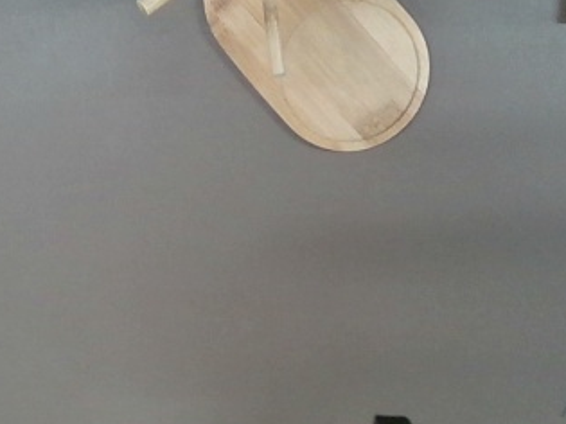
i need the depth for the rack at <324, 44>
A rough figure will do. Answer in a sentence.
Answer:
The rack at <324, 44> lies at roughly 23 in from the camera.
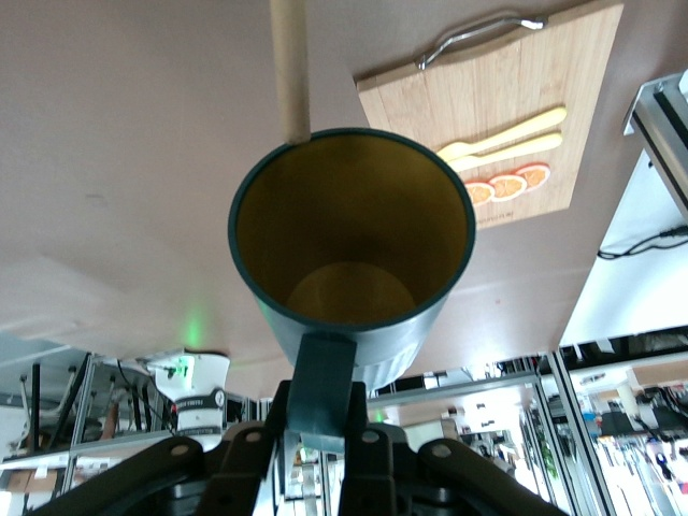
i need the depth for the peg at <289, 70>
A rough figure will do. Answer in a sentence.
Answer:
The peg at <289, 70> lies at roughly 5 in from the camera.
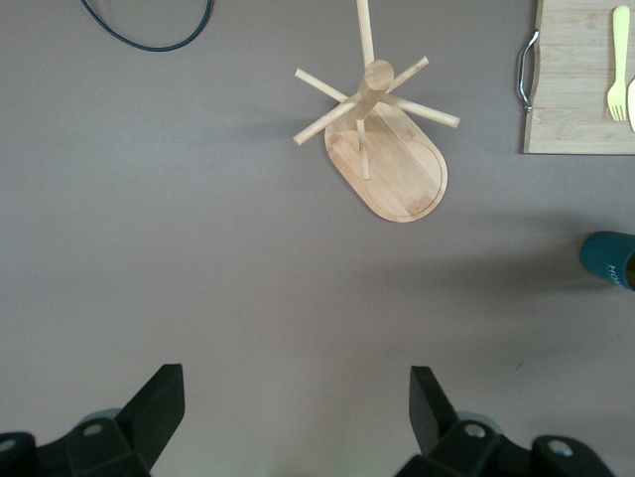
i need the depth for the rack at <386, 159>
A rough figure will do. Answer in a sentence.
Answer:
The rack at <386, 159> lies at roughly 23 in from the camera.
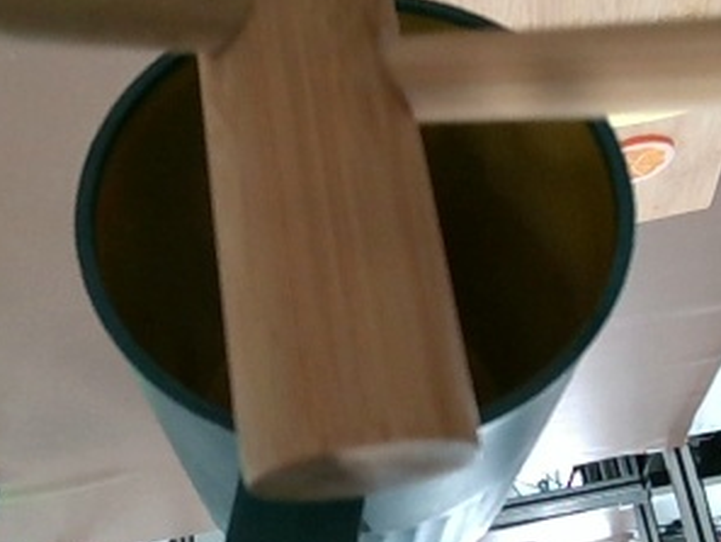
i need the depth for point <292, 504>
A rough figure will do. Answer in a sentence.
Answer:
Point <292, 504> lies at roughly 5 in from the camera.
